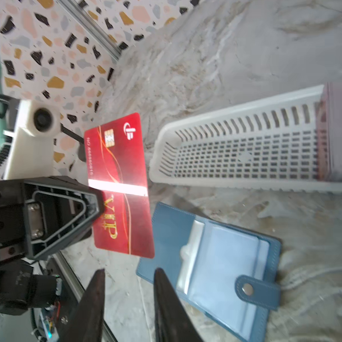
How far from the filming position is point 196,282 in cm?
26.1

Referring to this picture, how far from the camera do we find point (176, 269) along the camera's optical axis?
0.905 feet

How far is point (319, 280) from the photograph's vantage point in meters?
0.211

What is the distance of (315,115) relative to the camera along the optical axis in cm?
26.1

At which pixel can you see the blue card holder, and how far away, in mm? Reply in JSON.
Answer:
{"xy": [214, 266], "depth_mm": 257}

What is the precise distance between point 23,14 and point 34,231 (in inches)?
29.06

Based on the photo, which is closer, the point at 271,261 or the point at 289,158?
the point at 271,261

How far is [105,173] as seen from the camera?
13.5 cm

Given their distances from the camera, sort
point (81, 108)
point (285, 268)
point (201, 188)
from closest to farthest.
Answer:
point (285, 268), point (201, 188), point (81, 108)

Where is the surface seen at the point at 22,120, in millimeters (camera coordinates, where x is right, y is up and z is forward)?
(-136, 44, 152)

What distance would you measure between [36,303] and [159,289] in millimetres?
457

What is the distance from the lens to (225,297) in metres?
0.240

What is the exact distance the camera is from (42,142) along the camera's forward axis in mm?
172

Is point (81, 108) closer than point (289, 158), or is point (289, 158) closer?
point (289, 158)

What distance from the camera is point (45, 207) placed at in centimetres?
15.1

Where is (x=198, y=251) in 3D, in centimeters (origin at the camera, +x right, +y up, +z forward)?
(3.4, -10.1, 27.2)

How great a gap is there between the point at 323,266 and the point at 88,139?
0.783 ft

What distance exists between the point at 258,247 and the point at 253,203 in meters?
0.050
